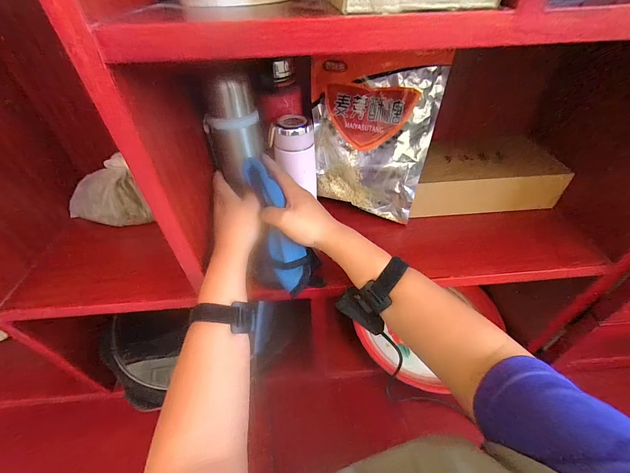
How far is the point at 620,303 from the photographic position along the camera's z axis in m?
0.479

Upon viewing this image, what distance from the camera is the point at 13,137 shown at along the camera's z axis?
432 millimetres

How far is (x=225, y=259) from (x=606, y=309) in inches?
25.62

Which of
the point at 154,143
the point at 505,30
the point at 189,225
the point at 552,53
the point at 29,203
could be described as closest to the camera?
the point at 505,30

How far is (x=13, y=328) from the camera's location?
1.363 ft

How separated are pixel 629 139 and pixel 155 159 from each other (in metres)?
0.587

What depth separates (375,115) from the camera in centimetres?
44.3

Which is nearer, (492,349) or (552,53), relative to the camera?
(492,349)

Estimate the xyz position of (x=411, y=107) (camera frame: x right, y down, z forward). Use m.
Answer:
(0.140, -0.189, 0.417)

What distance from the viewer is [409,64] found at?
0.397m

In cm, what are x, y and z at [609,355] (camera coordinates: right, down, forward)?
(55.4, 22.3, 53.8)

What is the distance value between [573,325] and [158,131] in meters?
0.778

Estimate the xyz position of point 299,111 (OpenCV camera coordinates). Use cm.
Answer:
(-2.4, -19.8, 45.0)

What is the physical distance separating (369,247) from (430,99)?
23.3cm

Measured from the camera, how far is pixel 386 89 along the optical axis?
42.3 cm

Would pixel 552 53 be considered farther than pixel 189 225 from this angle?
Yes

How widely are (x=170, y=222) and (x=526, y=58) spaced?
0.555 metres

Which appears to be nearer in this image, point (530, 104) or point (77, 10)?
point (77, 10)

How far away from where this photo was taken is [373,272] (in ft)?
1.093

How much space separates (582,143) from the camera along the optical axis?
17.52 inches

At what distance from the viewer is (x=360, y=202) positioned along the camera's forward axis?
1.643ft

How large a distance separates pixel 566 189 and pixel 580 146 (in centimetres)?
6.9

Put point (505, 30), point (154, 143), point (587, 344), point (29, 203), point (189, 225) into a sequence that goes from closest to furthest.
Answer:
point (505, 30), point (154, 143), point (189, 225), point (29, 203), point (587, 344)
